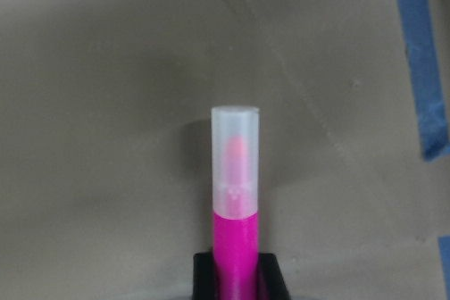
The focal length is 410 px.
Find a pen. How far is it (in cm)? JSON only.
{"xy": [234, 123], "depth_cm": 13.6}
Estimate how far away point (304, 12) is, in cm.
14.5
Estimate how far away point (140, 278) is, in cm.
16.8
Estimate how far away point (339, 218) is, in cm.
15.8
